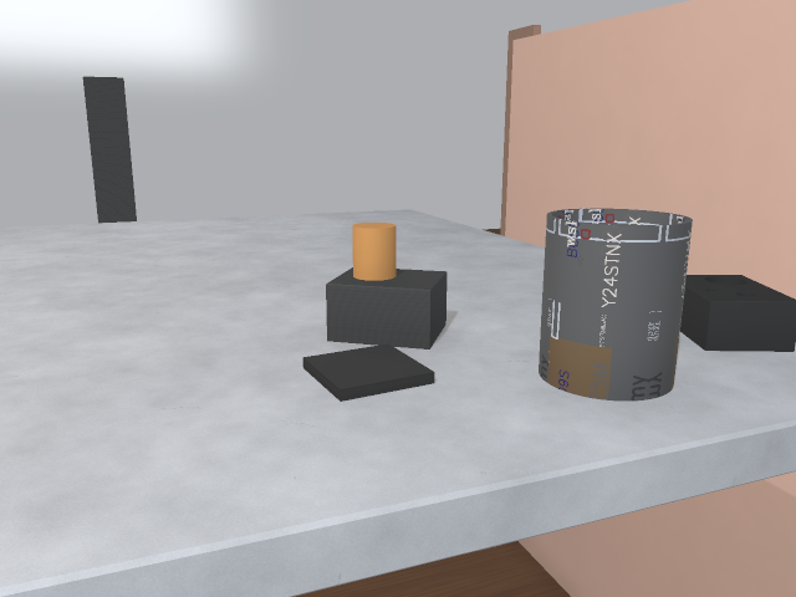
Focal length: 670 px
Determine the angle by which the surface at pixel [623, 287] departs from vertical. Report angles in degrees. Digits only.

0

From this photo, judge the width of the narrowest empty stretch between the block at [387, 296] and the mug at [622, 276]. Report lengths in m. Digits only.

0.074

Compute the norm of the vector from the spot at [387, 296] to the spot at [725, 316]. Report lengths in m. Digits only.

0.221

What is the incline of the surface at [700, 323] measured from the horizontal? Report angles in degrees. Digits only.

90

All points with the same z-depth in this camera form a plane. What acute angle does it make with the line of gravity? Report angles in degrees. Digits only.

14

